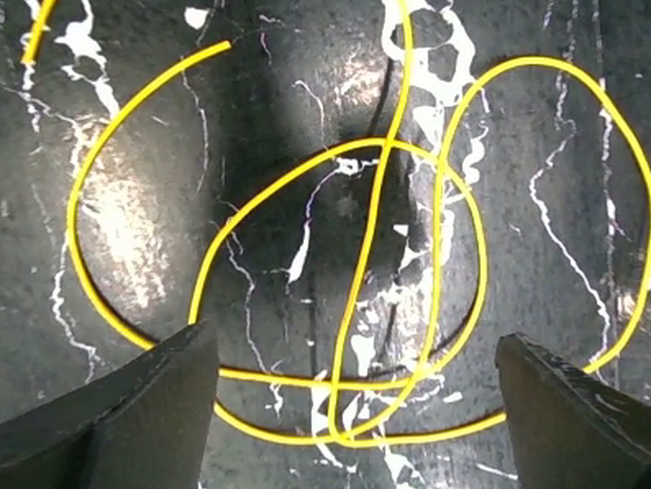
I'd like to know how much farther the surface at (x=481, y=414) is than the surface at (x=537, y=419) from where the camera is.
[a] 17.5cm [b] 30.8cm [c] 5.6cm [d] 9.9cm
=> [d] 9.9cm
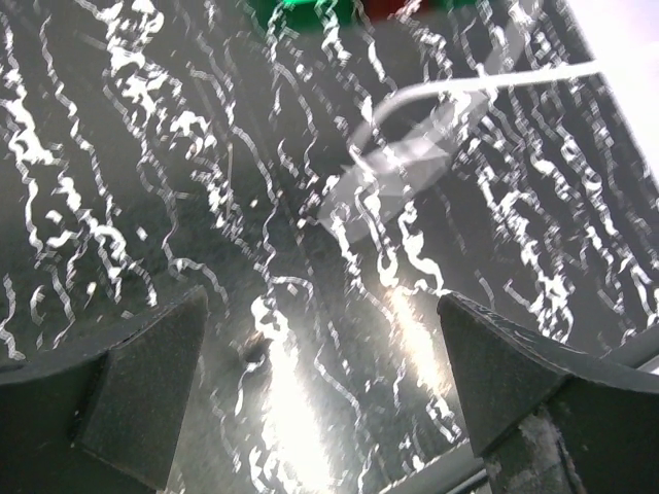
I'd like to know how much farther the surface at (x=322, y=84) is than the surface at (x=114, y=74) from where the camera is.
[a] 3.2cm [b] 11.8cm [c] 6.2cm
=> [c] 6.2cm
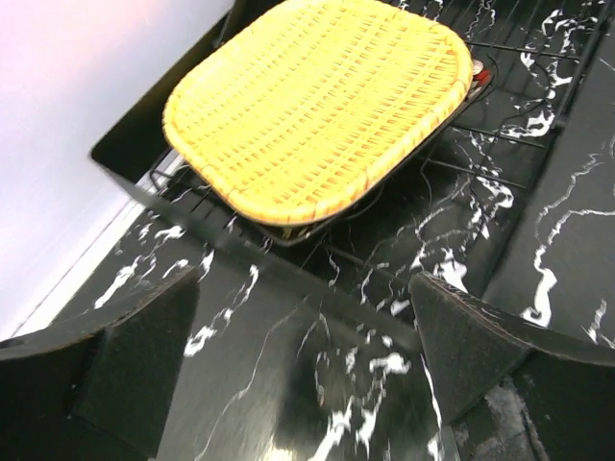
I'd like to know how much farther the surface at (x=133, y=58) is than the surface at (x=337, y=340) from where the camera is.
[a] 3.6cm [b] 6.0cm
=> [b] 6.0cm
